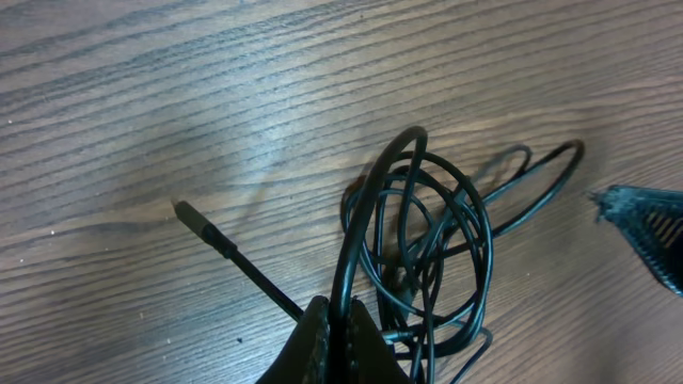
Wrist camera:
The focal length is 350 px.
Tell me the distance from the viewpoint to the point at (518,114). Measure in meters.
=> That's 0.280 meters.
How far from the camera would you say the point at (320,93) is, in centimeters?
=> Maybe 22.3 centimeters.
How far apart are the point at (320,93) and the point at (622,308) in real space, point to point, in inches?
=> Somewhere around 14.8 inches.
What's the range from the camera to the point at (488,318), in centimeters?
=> Its depth is about 29.2 centimeters.
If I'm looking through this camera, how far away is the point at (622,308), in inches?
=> 13.9 inches or so.
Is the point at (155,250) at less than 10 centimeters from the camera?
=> no
